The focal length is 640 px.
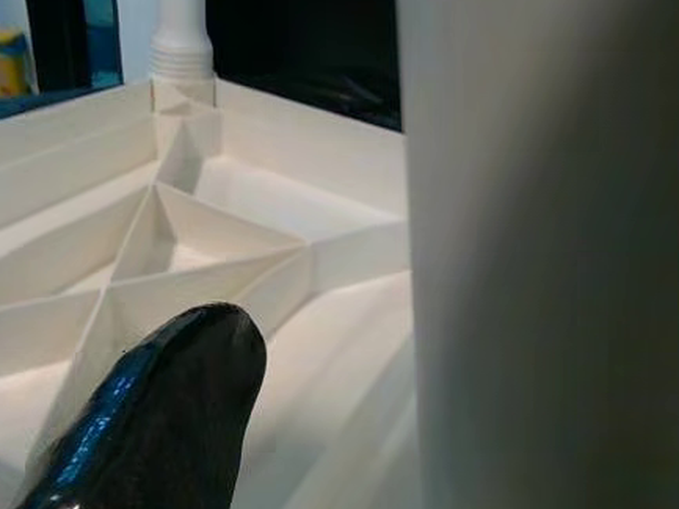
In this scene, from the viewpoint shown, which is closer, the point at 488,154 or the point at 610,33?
the point at 610,33

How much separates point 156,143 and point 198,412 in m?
0.395

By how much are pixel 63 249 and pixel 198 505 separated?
0.855 feet

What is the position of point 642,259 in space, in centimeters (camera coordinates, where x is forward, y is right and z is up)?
(5.9, 2.9, 0.0)

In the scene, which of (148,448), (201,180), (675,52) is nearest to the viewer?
(675,52)

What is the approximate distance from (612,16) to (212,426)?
0.215 ft

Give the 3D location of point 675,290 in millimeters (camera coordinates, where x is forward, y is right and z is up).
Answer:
(61, 33, -4)

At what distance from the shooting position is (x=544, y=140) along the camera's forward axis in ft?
0.214

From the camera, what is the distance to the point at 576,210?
6.3cm

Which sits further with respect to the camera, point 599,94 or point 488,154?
point 488,154

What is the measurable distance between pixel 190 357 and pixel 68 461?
1.9 cm

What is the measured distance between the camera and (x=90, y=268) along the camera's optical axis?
31.1 cm

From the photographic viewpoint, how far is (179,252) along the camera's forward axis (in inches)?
13.08

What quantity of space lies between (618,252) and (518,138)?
18 millimetres

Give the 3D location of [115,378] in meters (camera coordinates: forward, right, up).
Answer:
(0.077, -0.026, -0.014)

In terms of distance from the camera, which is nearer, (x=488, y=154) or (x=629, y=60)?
(x=629, y=60)

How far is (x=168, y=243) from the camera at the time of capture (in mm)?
338

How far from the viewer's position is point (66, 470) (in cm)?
6.4

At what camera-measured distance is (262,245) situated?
31.5 centimetres

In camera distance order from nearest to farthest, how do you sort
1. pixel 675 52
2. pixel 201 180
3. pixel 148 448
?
pixel 675 52, pixel 148 448, pixel 201 180

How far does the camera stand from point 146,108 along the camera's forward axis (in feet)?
1.500

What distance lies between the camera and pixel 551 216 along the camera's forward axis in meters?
0.068
